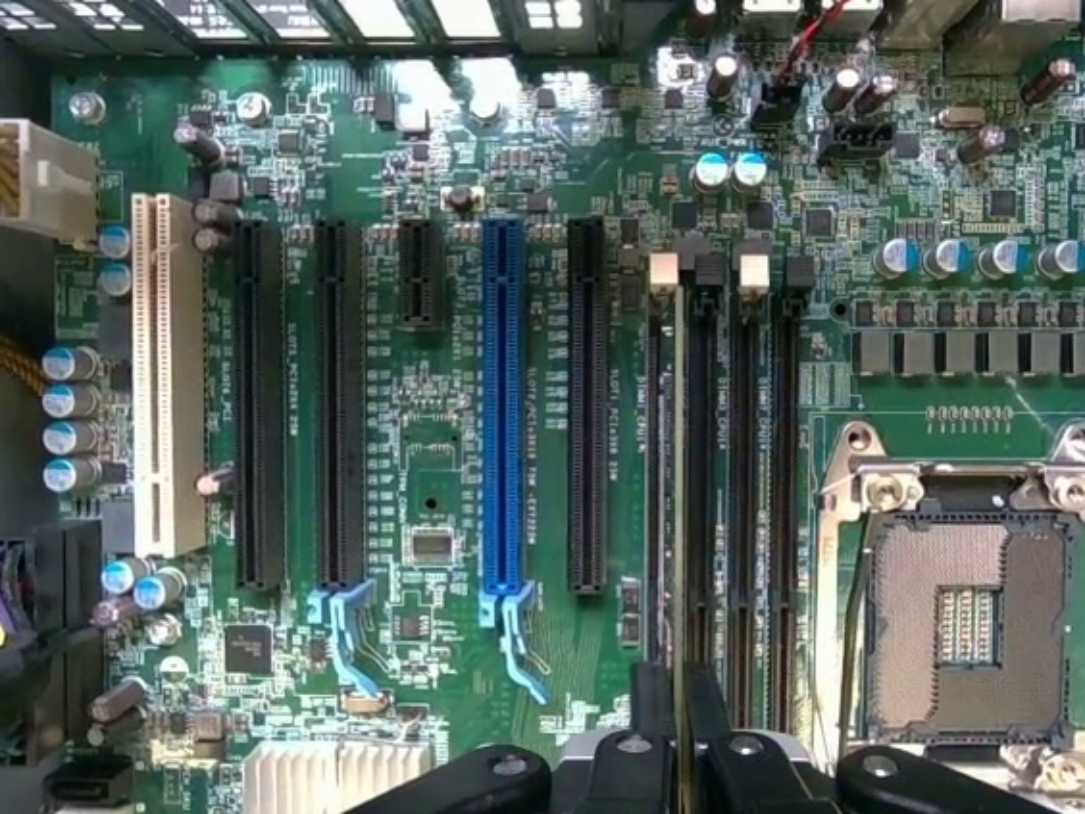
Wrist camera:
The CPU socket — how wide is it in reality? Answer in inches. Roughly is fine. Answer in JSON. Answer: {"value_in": 2}
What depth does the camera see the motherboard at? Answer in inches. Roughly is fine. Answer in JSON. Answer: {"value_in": 7}
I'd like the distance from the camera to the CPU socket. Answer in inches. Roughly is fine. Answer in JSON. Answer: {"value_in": 7}
